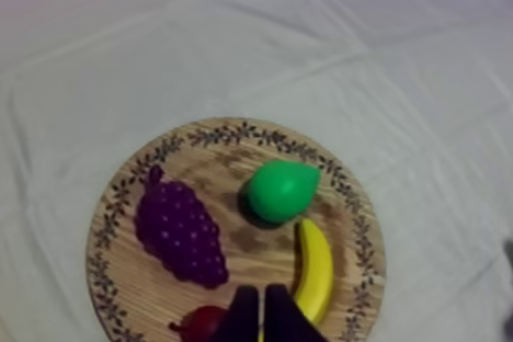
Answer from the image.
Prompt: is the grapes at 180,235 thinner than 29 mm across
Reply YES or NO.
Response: NO.

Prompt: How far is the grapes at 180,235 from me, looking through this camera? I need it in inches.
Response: 15.9 in.

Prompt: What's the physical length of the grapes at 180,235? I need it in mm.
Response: 118 mm.

